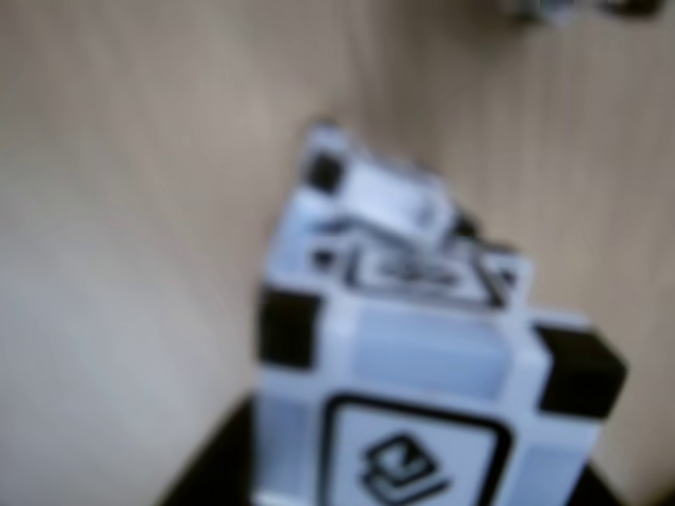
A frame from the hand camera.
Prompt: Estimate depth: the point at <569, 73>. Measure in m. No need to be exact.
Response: 0.11 m

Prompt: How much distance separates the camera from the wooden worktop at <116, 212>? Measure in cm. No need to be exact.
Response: 13 cm

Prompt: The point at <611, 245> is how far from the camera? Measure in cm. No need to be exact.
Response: 14 cm

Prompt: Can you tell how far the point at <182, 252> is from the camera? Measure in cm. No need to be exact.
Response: 14 cm

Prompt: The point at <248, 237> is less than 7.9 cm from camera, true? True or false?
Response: False

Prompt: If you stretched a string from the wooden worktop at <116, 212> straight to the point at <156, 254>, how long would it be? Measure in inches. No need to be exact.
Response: 1 in

